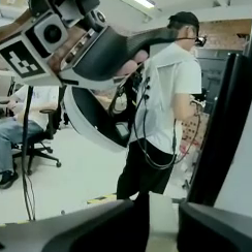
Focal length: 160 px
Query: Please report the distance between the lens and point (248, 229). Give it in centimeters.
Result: About 5 cm.
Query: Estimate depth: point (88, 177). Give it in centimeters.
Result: About 206 cm.
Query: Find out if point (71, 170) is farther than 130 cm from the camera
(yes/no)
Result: Yes.
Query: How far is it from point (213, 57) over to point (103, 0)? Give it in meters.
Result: About 2.67 m.
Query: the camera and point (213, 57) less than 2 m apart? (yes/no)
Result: Yes.
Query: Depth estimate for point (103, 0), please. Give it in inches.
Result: About 108 in.
